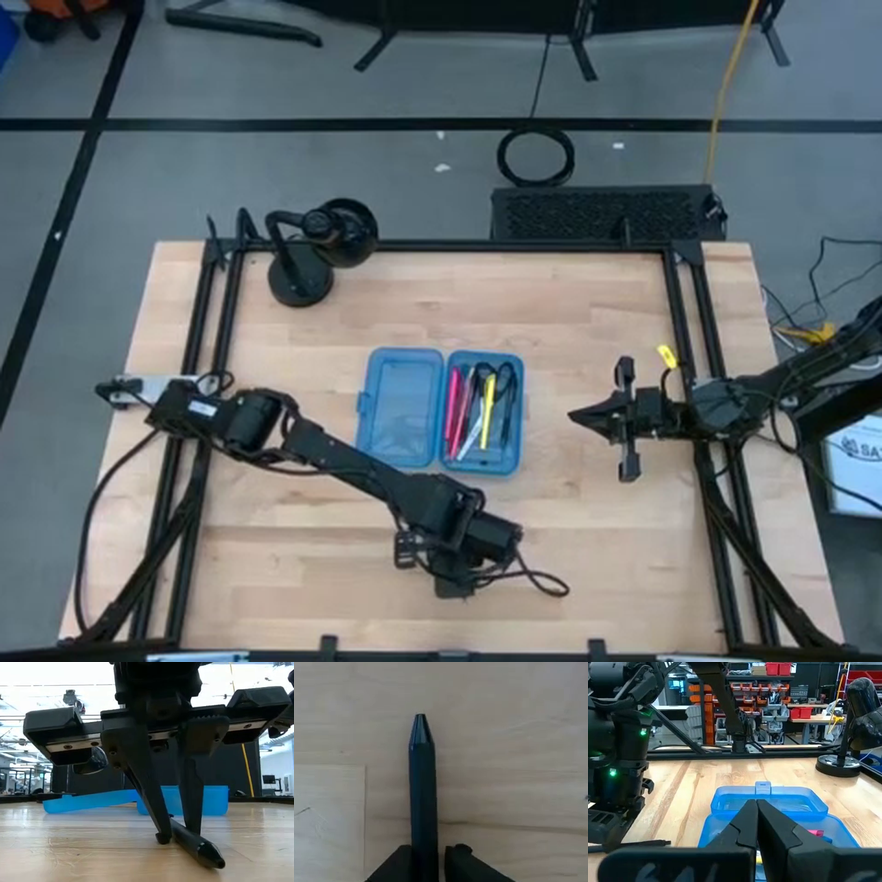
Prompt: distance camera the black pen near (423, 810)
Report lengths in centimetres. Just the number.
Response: 9.7

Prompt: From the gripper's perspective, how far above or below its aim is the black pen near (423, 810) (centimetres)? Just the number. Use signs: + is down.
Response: -2.0

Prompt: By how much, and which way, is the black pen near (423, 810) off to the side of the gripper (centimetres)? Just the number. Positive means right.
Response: -0.2

